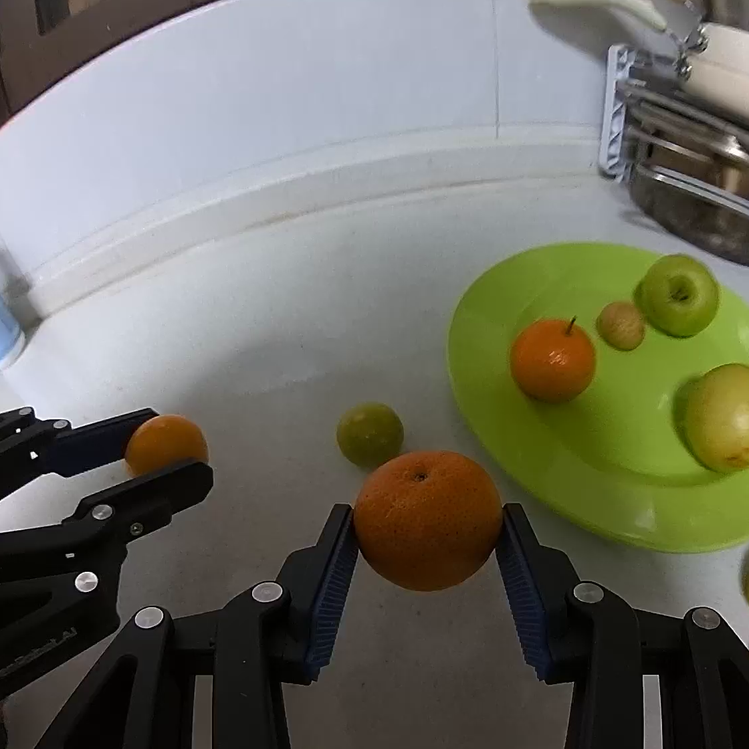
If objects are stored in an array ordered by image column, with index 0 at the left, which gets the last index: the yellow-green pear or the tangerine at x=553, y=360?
the yellow-green pear

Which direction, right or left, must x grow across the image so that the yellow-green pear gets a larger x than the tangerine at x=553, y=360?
right

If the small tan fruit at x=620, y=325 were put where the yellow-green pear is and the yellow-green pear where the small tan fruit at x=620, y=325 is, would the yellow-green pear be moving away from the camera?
yes

